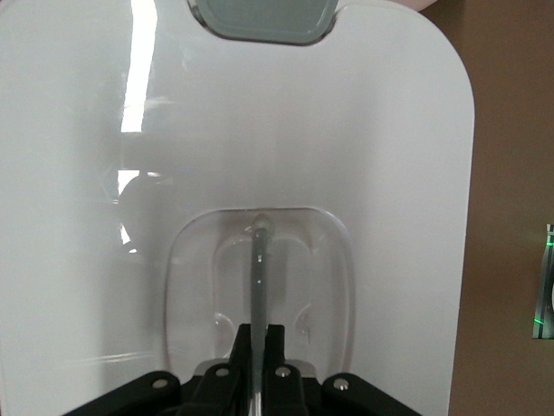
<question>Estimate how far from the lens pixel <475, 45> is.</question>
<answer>The image puts pixel <475, 45> at a depth of 51.6 centimetres.</answer>
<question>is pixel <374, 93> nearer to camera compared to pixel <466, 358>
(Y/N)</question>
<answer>Y</answer>
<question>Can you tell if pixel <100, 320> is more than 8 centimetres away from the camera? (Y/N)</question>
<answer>Y</answer>
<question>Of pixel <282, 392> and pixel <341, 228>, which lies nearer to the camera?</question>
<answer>Pixel <282, 392> and pixel <341, 228> differ in depth, and the closer of them is pixel <282, 392>.</answer>
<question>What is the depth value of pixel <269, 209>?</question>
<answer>The image puts pixel <269, 209> at a depth of 18.5 centimetres.</answer>
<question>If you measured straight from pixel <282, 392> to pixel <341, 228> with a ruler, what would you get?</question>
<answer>Measured in 3D, the distance from pixel <282, 392> to pixel <341, 228> is 10.4 centimetres.</answer>
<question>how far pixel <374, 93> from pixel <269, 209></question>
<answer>Measured in 3D, the distance from pixel <374, 93> to pixel <269, 209> is 8.0 centimetres.</answer>
